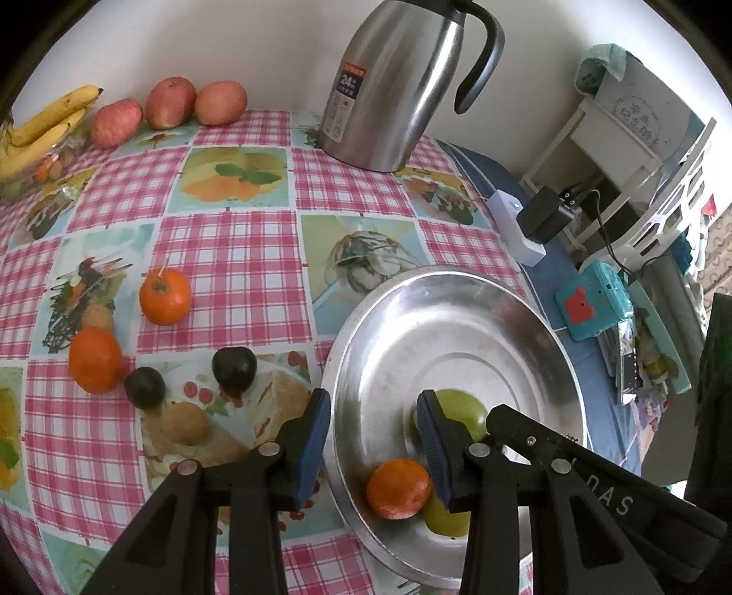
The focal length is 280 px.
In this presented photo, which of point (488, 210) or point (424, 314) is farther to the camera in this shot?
point (488, 210)

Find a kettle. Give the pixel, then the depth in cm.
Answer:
(394, 87), 21.0 cm

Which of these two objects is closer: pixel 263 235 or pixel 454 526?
pixel 454 526

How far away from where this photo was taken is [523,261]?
0.32 m

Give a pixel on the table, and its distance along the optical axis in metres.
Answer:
[229,256], 0.186 metres

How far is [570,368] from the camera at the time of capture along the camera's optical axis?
211mm

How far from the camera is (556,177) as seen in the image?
50.1 centimetres

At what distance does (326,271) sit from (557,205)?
26.6cm

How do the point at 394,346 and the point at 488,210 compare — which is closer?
the point at 394,346

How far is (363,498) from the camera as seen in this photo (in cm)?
12.8

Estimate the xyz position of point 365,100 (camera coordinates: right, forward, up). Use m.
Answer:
(-0.005, 0.223, 0.229)

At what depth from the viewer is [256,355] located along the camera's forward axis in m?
0.16

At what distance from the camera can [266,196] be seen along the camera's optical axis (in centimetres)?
22.4

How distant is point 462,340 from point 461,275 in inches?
2.09

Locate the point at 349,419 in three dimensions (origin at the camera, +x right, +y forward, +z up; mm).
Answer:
(-12, 153, -55)

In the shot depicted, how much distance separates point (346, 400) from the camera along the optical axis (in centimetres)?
15.3

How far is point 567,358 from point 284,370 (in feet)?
0.79

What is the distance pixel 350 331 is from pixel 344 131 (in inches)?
9.54

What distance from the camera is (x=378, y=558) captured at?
103mm
